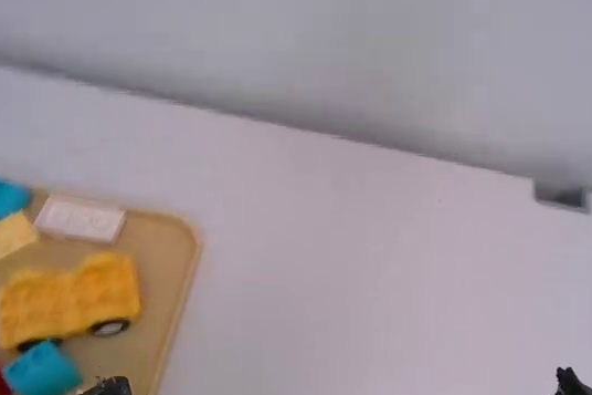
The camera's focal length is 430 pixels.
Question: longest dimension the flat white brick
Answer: 6.8 centimetres

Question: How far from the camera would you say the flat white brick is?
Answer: 36.3 centimetres

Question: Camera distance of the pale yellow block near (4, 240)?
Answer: 33.4 centimetres

